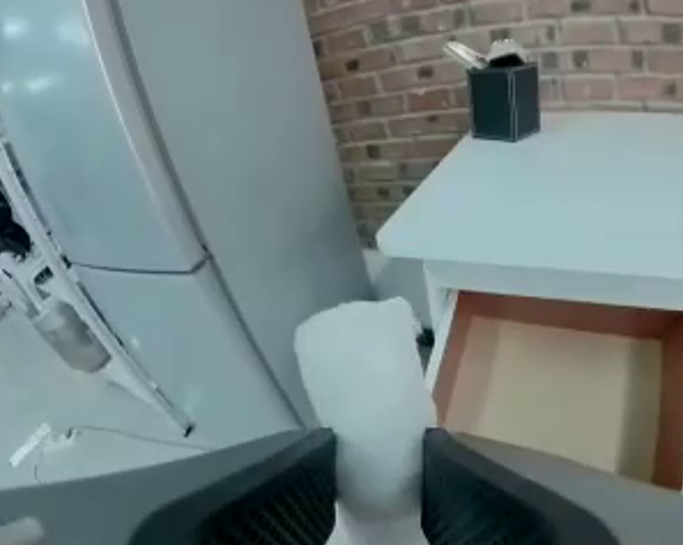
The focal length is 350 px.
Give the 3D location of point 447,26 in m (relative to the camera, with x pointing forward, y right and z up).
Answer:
(0.632, 0.220, 0.539)

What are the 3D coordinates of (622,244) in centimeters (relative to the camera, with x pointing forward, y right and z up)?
(22.8, 22.7, 2.2)

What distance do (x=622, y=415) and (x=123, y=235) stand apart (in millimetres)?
768

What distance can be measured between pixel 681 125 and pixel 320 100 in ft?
2.555

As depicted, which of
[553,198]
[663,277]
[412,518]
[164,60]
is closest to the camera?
[412,518]

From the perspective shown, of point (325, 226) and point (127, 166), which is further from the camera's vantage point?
point (325, 226)

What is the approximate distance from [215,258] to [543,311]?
49.9 cm

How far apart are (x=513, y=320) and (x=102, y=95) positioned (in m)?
0.626

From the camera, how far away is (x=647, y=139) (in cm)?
40.4

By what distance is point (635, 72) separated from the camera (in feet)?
1.599

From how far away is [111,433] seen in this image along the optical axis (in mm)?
1159

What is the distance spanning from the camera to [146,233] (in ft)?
1.629

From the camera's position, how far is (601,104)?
56.0 cm

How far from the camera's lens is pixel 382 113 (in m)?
0.827

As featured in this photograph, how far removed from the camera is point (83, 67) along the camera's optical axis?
14.16 inches

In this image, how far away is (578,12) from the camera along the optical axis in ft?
1.594

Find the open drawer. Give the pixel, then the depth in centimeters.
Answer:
(569, 378), 37.5 centimeters

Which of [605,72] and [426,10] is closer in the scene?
[605,72]
